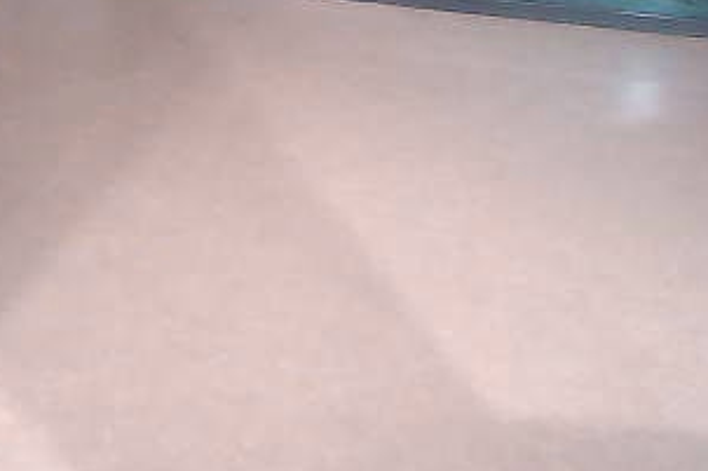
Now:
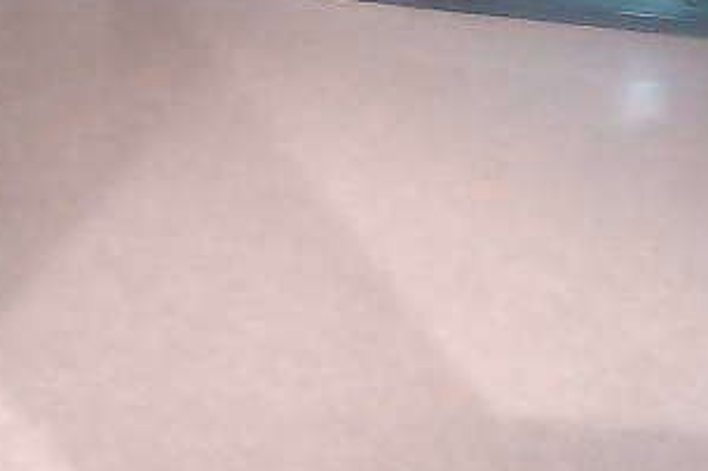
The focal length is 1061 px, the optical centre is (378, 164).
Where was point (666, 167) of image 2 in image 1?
[667, 167]
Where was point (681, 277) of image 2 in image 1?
[681, 277]
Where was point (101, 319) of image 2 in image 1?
[102, 320]
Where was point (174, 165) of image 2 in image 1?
[174, 165]
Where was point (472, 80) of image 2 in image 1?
[472, 81]
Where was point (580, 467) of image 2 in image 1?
[580, 467]
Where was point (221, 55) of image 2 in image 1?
[221, 55]
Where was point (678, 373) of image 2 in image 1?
[678, 374]
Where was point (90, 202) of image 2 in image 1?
[90, 202]
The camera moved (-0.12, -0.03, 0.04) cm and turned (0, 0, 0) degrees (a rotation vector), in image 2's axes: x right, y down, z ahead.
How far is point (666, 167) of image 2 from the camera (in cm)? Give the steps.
In image 1: (667, 167)
Lens distortion: small
Without the rotation = (667, 167) rotated by (0, 0, 0) degrees = (667, 167)
Disparity in x = 667 - 666 = 1 px, too small to triangulate
Depth: about 200.2 cm
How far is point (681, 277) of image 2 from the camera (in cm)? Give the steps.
In image 1: (681, 277)
Lens distortion: small
Without the rotation = (681, 277) rotated by (0, 0, 0) degrees = (681, 277)
Disparity in x = 681 - 681 = 0 px, too small to triangulate
Depth: about 168.8 cm
